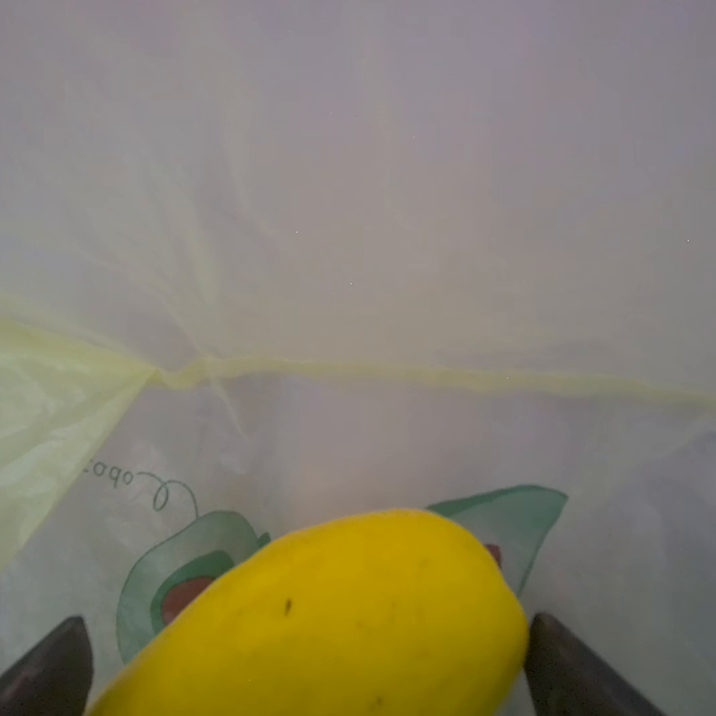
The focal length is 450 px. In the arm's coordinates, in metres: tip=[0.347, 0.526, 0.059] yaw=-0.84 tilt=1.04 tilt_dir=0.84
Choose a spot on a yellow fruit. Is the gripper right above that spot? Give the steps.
Yellow fruit: at (329, 676)
Going straight down, the gripper lands at: (298, 640)
Error right in the picture ≈ 0.008 m
Error up in the picture ≈ -0.006 m
Picture right, in the arm's axes = (cos(yaw), sin(yaw)) = (cos(-0.84), sin(-0.84)) = (0.667, -0.745)
Picture up, in the arm's axes = (-sin(yaw), cos(yaw)) = (0.745, 0.667)
Move = error right × picture right + error up × picture up = 0.008 × (0.667, -0.745) + (-0.006) × (0.745, 0.667) = (0.001, -0.010) m
New position = tip + move = (0.347, 0.526) + (0.001, -0.010) = (0.348, 0.516) m
Length of the move = √(0.001² + (-0.010)²) = 0.010 m
Lined up (within 0.02 m)? 0.010 < 0.02, so yes
